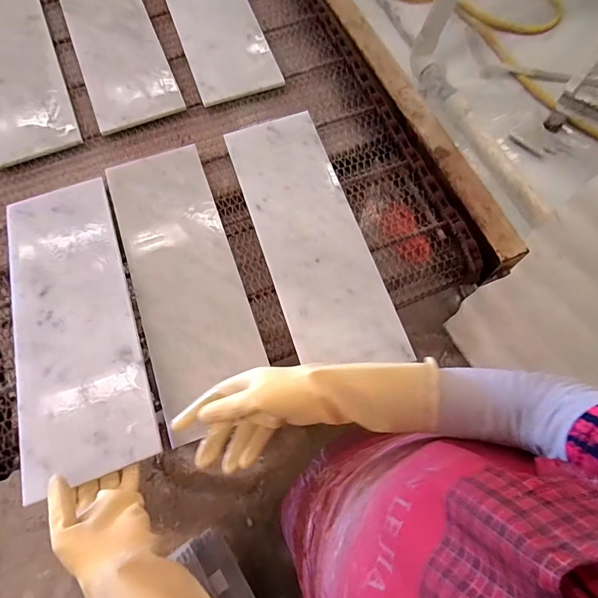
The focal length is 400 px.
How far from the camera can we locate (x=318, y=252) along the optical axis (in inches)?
24.87

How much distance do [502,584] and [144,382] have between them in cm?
42.3

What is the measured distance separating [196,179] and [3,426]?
470 millimetres

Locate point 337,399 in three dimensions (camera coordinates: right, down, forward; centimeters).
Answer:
(3.9, 10.0, 40.3)

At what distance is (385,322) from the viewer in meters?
0.58

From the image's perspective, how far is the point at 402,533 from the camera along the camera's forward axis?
300mm

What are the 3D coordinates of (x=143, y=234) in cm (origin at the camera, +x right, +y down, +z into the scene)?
(-24.8, -10.3, 64.5)

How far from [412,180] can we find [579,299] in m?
1.03

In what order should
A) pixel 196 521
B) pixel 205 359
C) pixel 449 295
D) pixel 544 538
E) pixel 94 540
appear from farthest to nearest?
pixel 449 295, pixel 196 521, pixel 205 359, pixel 94 540, pixel 544 538

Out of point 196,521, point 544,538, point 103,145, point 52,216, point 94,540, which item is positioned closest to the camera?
point 544,538

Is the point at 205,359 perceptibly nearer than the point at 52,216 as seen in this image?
Yes

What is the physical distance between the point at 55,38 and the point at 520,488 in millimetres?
1081

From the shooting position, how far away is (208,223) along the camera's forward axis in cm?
64.7

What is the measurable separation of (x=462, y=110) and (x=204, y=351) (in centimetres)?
171.2

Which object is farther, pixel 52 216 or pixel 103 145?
pixel 103 145

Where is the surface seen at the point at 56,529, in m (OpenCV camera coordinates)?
(-0.231, 0.220, 0.386)

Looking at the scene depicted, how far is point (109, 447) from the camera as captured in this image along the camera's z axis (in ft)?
1.56

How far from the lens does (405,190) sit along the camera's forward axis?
68.7 centimetres

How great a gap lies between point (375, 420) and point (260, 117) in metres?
0.60

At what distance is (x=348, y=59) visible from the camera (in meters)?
0.81

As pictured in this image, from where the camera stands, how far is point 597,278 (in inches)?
53.15

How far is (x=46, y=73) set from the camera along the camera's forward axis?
783 mm

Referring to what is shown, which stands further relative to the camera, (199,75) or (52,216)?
(199,75)
